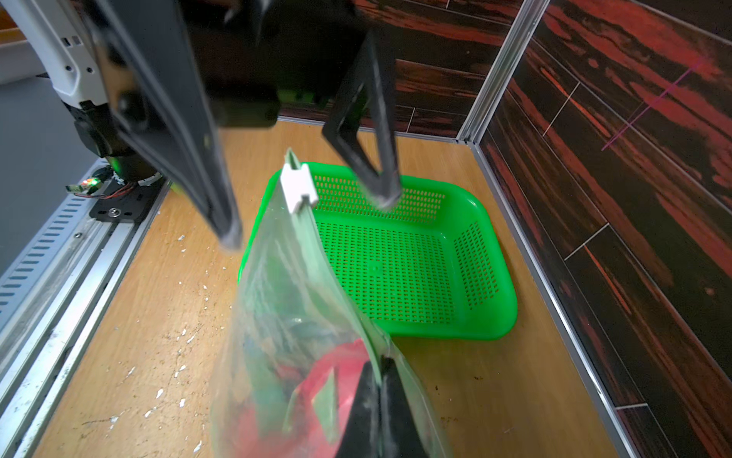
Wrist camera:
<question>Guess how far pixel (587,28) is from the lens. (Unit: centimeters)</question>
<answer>45.7 cm</answer>
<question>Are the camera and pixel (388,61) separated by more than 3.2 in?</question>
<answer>yes</answer>
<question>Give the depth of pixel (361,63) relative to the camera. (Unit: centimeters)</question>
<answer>13.6 cm</answer>
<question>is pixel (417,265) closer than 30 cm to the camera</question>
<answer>no</answer>
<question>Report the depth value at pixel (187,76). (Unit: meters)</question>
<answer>0.080 m</answer>
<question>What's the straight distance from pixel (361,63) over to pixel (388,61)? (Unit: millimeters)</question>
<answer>15 mm</answer>
